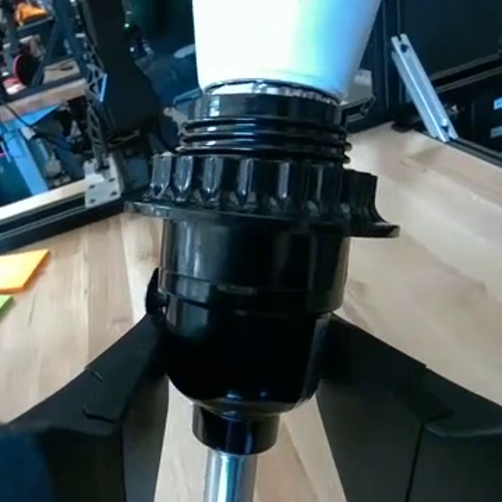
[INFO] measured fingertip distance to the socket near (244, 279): 3.2 centimetres
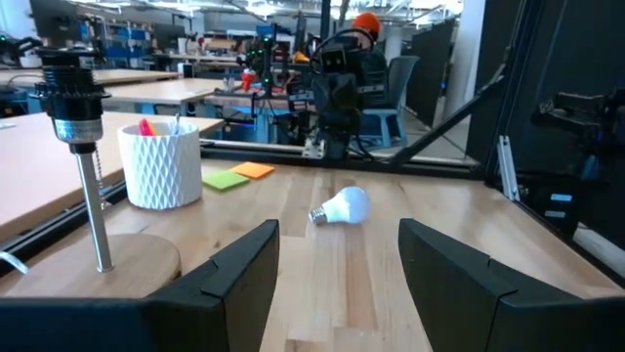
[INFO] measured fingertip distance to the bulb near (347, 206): 37.7 centimetres
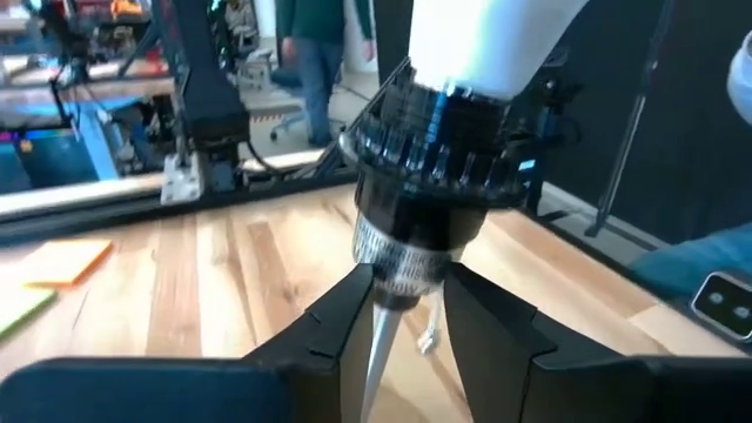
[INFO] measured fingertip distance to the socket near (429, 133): 4.3 centimetres
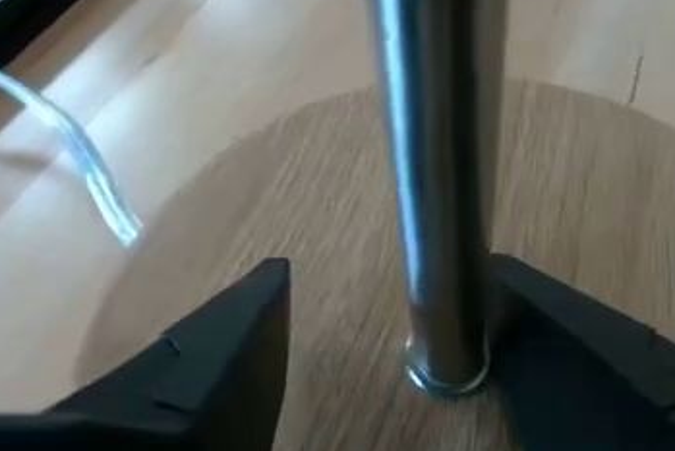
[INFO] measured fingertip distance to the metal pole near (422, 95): 5.6 centimetres
